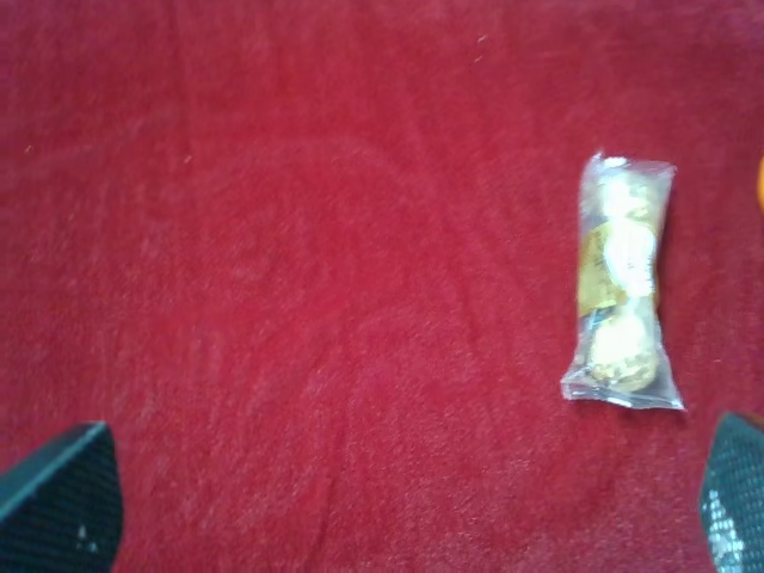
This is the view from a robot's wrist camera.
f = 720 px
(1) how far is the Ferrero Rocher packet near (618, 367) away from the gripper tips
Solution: roughly 23.3 centimeters
